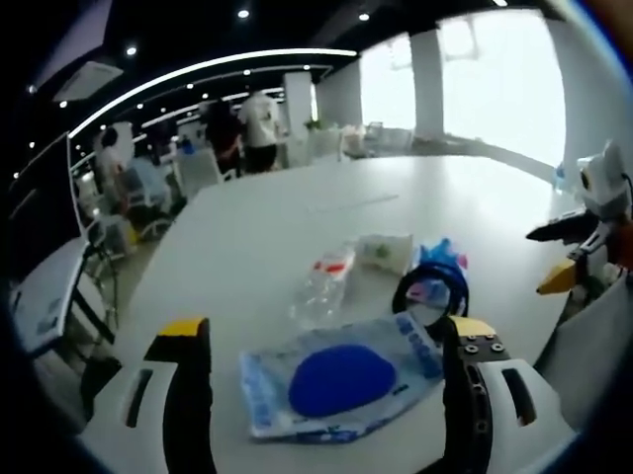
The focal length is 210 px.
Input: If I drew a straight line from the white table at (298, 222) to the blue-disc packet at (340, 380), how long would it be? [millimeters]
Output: I'd say 391 mm.
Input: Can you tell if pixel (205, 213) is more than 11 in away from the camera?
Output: yes
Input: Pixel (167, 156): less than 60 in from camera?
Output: no
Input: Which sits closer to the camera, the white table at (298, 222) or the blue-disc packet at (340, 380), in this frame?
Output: The blue-disc packet is closest.
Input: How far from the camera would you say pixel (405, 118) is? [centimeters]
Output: Estimated at 294.3 cm.
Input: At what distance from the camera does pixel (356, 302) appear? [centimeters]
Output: 28.2 cm from the camera.
